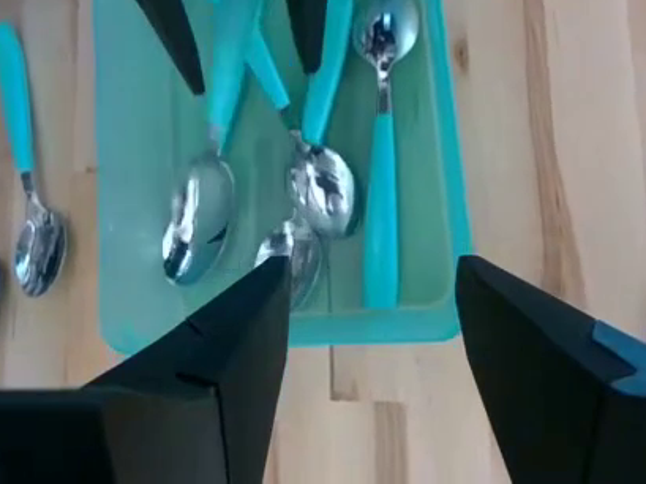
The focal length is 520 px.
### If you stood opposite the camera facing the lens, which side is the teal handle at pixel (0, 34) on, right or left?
Right.

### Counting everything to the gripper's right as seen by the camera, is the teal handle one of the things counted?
No.

